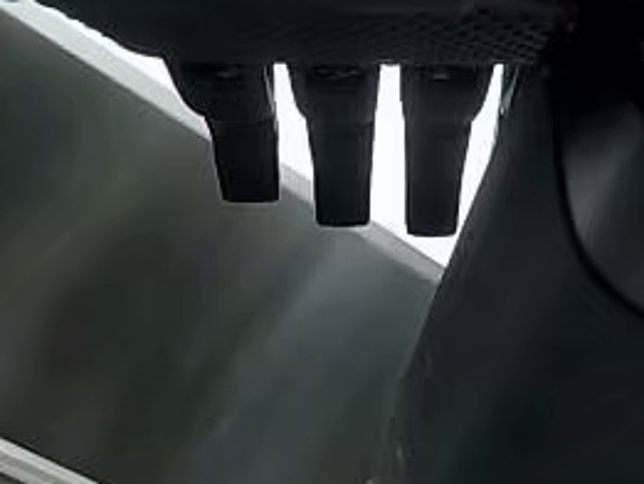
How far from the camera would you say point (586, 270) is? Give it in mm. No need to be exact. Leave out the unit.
63
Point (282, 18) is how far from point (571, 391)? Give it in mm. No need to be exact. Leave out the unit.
45
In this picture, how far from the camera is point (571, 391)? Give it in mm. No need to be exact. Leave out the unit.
69
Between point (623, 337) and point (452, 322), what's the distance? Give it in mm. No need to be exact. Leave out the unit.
18
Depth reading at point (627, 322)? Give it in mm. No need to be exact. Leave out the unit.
63
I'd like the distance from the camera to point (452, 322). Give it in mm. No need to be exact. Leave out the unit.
77
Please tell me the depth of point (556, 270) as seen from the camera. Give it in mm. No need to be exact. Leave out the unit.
65
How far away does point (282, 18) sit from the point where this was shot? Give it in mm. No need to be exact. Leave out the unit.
73
